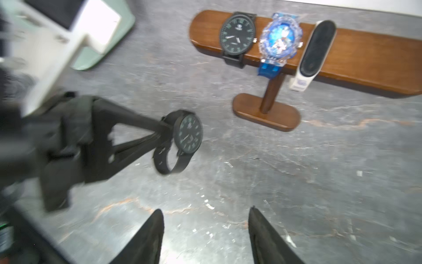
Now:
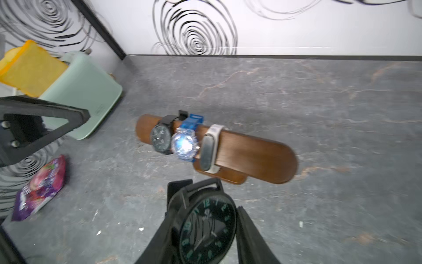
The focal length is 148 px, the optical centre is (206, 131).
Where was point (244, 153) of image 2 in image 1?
[369, 55]
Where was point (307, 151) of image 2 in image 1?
[365, 102]
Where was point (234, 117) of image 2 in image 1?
hidden
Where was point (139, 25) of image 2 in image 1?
out of view
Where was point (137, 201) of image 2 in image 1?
hidden
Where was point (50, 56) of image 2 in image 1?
out of view
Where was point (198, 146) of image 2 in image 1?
[301, 43]
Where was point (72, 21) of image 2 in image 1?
out of view
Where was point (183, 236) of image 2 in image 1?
moved
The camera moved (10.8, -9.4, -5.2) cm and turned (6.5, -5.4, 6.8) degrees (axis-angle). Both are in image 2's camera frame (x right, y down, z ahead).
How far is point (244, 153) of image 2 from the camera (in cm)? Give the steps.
In image 1: (369, 55)
Lens distortion: small, but non-square pixels can throw off triangulation
Depth by eye ≈ 18.0 cm
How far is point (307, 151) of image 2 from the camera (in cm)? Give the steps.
In image 1: (365, 102)
Lens distortion: small
Corrected for the turn = (365, 102) rotated by (-6.5, 5.4, -6.8) degrees = (390, 96)
Parallax in x = 390 - 307 = 83 px
Pixels from centre = 390 - 206 = 184 px
Depth = (focal length * move right - pixels from centre * move ahead) / parallax = (148 * 10.8 - 184 * (-5.2)) / 83 = (1598.4 - (-956.8)) / 83 = 2555.2 / 83 = 30.8 cm
